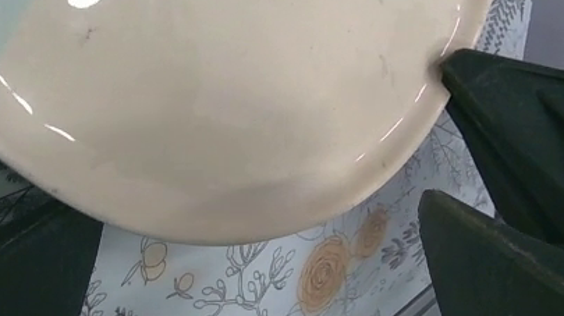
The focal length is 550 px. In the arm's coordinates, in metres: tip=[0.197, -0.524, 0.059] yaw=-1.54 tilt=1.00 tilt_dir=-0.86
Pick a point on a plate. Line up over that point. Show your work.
Plate: pixel (188, 7)
Going straight down, the gripper lands at: (238, 195)
Gap right in the picture: about -0.007 m
Gap up in the picture: about 0.051 m
Picture right, in the arm's axes = (cos(yaw), sin(yaw)) = (cos(-1.54), sin(-1.54)) = (0.031, -1.000)
Picture up, in the arm's axes = (-sin(yaw), cos(yaw)) = (1.000, 0.031)
Move = gap right * picture right + gap up * picture up = -0.007 * (0.031, -1.000) + 0.051 * (1.000, 0.031) = (0.051, 0.009) m
Goal = tip + move = (0.197, -0.524) + (0.051, 0.009) = (0.248, -0.515) m
Distance to move = sqrt(0.051^2 + 0.009^2) = 0.052 m
Lined up before the move (within 0.02 m)? 0.052 >= 0.02, so no
